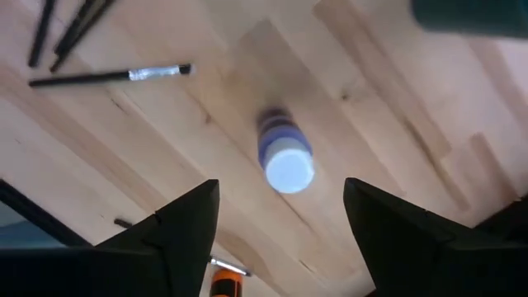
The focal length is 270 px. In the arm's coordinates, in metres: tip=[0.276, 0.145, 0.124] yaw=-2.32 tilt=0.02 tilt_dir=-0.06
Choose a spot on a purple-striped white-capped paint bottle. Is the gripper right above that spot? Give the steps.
Purple-striped white-capped paint bottle: pixel (285, 148)
Spot straight below the gripper: (283, 159)
Gap right in the picture ~ 0.002 m
Gap up in the picture ~ 0.006 m
Picture right, in the arm's axes = (cos(yaw), sin(yaw)) = (cos(-2.32), sin(-2.32)) = (-0.681, -0.732)
Picture up, in the arm's axes = (-sin(yaw), cos(yaw)) = (0.732, -0.681)
Move = gap right * picture right + gap up * picture up = 0.002 * (-0.681, -0.732) + 0.006 * (0.732, -0.681) = (0.003, -0.006) m
Target = tip + move = (0.276, 0.145) + (0.003, -0.006) = (0.279, 0.139) m
Length of the move = sqrt(0.003**2 + (-0.006)**2) = 0.007 m
Lined up (within 0.02 m)? 0.007 < 0.02, so yes
